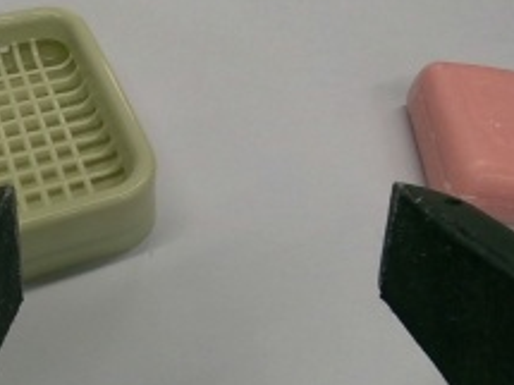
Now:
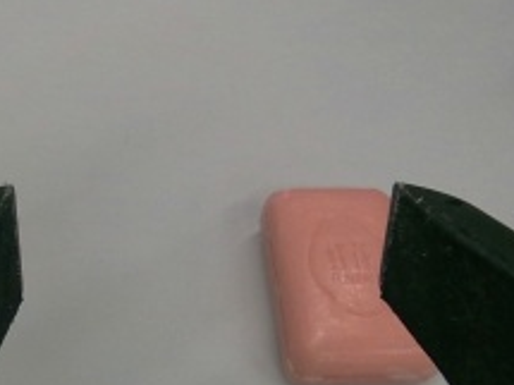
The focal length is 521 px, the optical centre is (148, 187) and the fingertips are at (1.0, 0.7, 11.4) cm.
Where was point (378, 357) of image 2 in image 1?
out of view
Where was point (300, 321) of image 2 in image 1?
[459, 152]
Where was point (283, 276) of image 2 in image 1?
[441, 122]
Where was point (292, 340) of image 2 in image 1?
[451, 166]
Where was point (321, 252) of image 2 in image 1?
[476, 107]
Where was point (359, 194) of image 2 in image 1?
[504, 73]
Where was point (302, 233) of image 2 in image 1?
[457, 92]
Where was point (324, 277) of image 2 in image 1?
[480, 123]
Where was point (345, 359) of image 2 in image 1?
[500, 181]
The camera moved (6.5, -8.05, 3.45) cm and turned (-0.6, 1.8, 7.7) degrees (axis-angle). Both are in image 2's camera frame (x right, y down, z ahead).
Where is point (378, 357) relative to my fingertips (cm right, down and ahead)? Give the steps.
Same point in image 1: out of view, so can't triangulate
Depth ≈ 17.4 cm
Right of the camera = (x - centre x) * depth / focal length = (378 - 148) * 17.4 / 521 = 7.7 cm
Down from the camera = (y - centre y) * depth / focal length = (357 - 187) * 17.4 / 521 = 5.7 cm
Offset = (right, down, depth) - fingertips = (7.7, 5.7, 17.4) - (1.0, 0.7, 11.4) = (6.7, 5.0, 6.0) cm
Between the fingers? no
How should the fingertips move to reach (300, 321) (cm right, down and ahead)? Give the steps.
Same point in image 1: (459, 152)
Lens distortion: small
Without the rotation = (459, 152) rotated by (0.6, -1.8, -7.7) degrees = (430, 108)
Shift in y = 108 - 321 = -213 px
Pixels from centre = 108 - 187 = -79 px
Depth = (focal length * move down - pixels from centre * move ahead) / shift = (521 * (-8.05) - (-79) * 3.45) / (-213) = (-4194.05 - (-272.55)) / (-213) = -3921.5 / (-213) = 18.4 cm
Right of the camera = (x - centre x) * depth / focal length = (300 - 148) * 18.4 / 521 = 5.4 cm
Down from the camera = (y - centre y) * depth / focal length = (321 - 187) * 18.4 / 521 = 4.7 cm
Offset = (right, down, depth) - fingertips = (5.4, 4.7, 18.4) - (1.0, 0.7, 11.4) = (4.4, 4.0, 7.0) cm
Between the fingers? no
